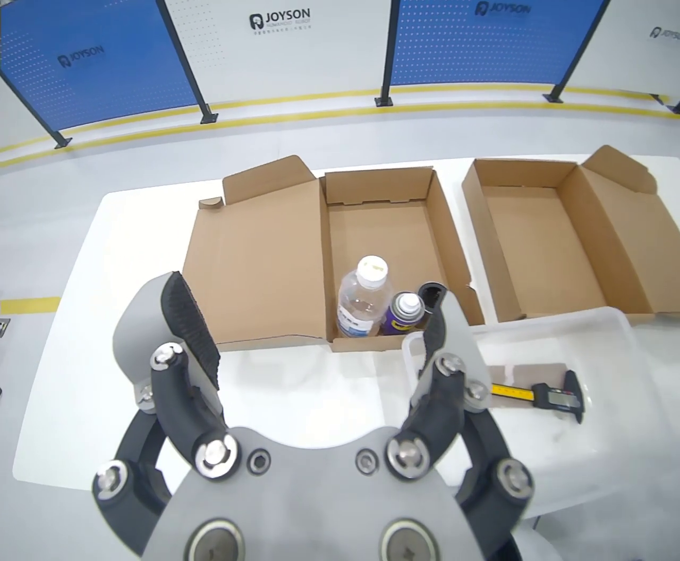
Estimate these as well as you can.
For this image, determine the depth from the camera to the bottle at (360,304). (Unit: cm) Roughly 28.8 cm.
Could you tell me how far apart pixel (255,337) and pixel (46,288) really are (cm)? Roughly 191.7 cm.
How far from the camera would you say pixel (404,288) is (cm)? Roughly 43.7 cm.
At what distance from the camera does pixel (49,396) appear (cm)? Roughly 39.6 cm.
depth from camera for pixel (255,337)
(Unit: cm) Roughly 37.2 cm.
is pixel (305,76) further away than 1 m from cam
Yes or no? Yes.
